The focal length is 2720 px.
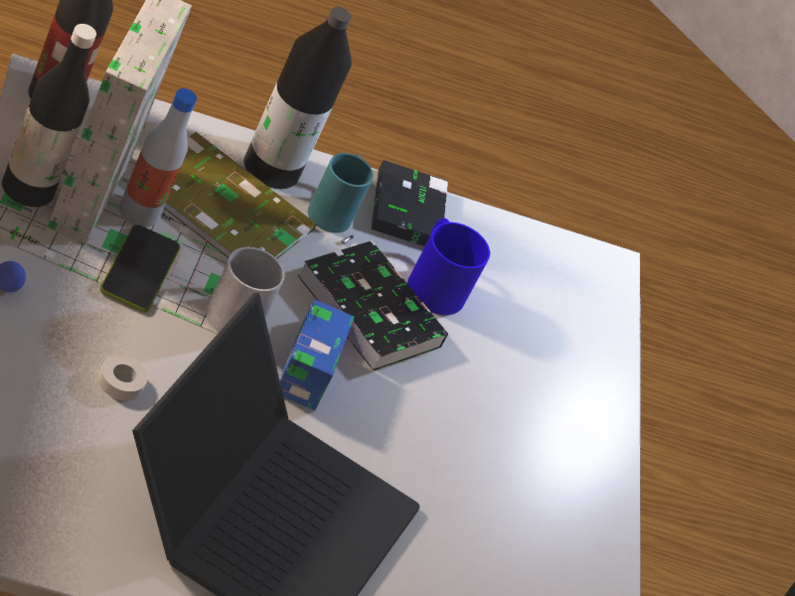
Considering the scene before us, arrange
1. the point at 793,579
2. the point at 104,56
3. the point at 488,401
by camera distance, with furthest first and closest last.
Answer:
the point at 104,56, the point at 793,579, the point at 488,401

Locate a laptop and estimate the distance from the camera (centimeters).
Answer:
(258,481), 358.9 centimeters

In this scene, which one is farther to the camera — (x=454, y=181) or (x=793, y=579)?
(x=454, y=181)

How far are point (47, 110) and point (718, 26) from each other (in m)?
2.784

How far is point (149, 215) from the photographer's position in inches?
151.26

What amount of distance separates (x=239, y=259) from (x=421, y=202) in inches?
16.11

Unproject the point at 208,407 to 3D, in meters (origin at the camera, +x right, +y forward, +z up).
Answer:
(-0.243, 3.494, -0.141)

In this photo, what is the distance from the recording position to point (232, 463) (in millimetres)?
3561

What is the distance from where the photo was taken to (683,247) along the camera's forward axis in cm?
571.7

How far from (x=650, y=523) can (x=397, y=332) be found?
4.619 feet

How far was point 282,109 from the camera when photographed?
3.919 m

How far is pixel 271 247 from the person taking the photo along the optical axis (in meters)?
3.902

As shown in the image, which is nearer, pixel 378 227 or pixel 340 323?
pixel 340 323

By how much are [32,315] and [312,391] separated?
393mm

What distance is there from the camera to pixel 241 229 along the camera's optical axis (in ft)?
12.815

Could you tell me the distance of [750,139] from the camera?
606.1 centimetres

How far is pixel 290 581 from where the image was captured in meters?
3.492

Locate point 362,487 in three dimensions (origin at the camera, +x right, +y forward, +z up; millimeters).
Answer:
(-47, 3649, -254)
